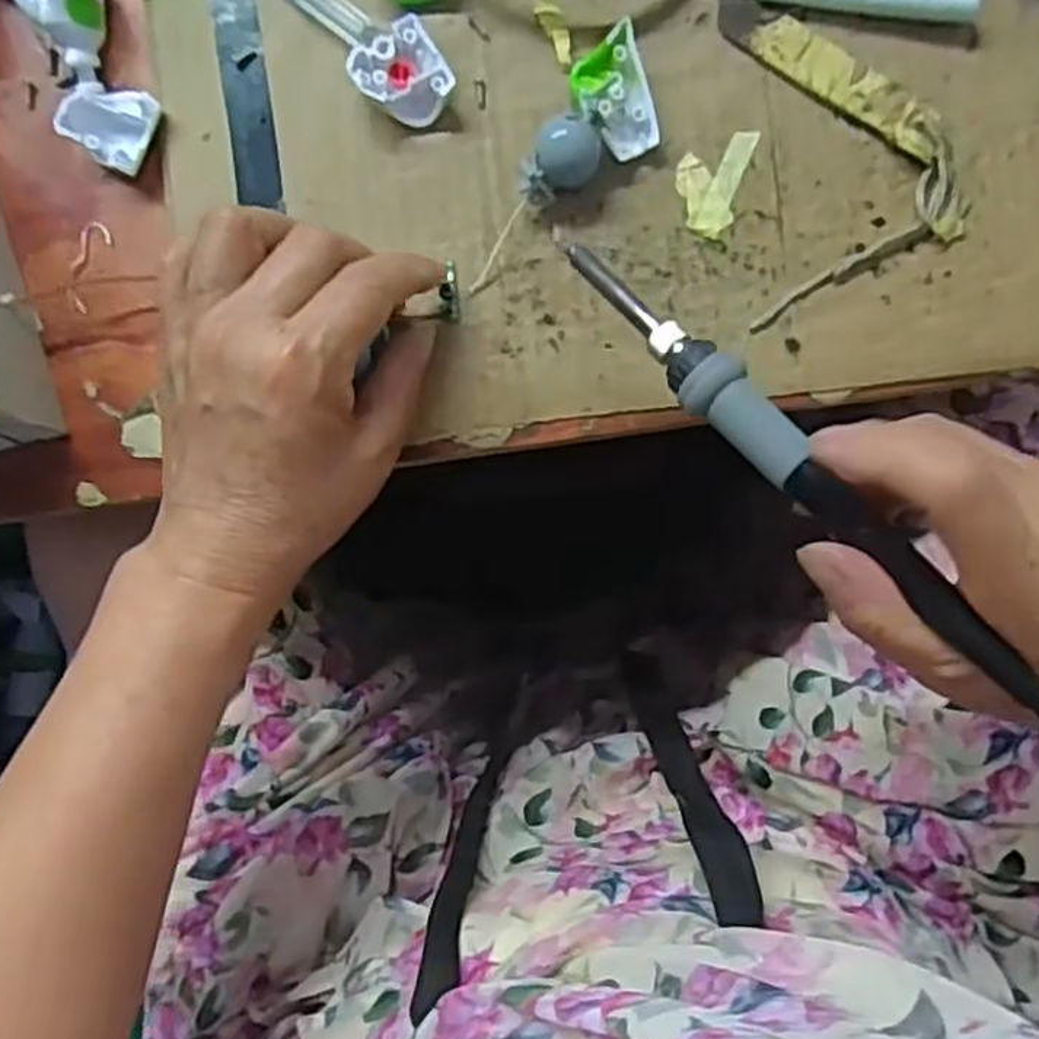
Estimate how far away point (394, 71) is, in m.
0.335
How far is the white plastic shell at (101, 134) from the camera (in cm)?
34.9
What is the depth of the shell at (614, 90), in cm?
34.5
